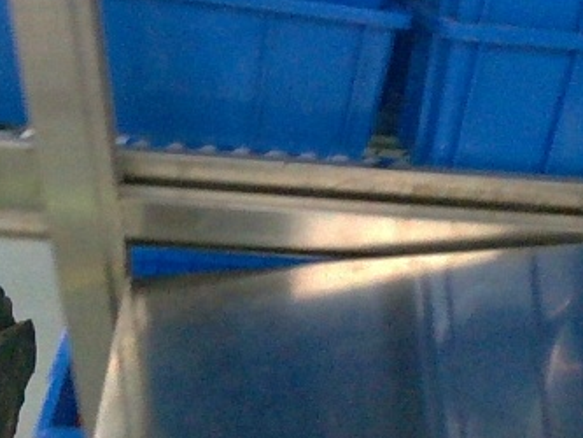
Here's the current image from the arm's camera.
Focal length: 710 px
* **the spot at pixel <503, 56> distance from viewpoint (millimeters):** 701
* **distance camera to the spot at pixel <389, 162> (millimeters):** 733
* **the spot at pixel <477, 102> to the spot at pixel <282, 90> dist (millimeters):** 201
* **range the spot at pixel <389, 162> to the spot at pixel <503, 56> (millimeters):** 154
